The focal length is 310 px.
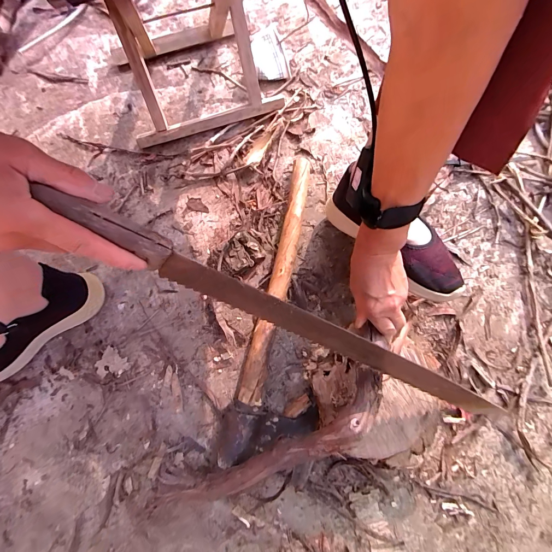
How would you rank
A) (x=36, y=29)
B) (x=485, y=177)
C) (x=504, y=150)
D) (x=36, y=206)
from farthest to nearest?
1. (x=36, y=29)
2. (x=485, y=177)
3. (x=504, y=150)
4. (x=36, y=206)

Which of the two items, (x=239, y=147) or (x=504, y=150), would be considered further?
(x=239, y=147)

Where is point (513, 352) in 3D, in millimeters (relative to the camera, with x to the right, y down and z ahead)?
(378, 122, 488)

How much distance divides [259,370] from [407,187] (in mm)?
310

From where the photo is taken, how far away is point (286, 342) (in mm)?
495

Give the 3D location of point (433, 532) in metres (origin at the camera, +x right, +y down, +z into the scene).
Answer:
(0.220, 0.359, 0.429)

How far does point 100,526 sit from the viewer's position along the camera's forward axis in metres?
0.427

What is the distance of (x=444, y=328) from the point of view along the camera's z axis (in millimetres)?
497

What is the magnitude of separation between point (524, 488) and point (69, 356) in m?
0.706

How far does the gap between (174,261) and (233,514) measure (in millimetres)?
396

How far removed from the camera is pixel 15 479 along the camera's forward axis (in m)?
0.441

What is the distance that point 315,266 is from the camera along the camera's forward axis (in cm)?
52.5

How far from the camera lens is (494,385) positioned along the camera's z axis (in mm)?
472

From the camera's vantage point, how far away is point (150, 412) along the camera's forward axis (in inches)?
18.11

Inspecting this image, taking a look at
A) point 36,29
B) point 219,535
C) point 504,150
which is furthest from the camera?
point 36,29

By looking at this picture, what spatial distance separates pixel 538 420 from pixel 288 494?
0.391 m

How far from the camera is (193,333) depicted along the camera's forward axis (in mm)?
496

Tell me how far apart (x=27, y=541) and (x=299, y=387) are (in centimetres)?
42.8

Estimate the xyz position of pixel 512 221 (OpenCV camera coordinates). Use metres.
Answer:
(0.418, -0.097, 0.543)

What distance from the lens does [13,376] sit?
0.474m

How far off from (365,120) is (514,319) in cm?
44.3

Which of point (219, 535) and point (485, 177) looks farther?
point (485, 177)

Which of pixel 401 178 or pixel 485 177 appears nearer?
pixel 401 178
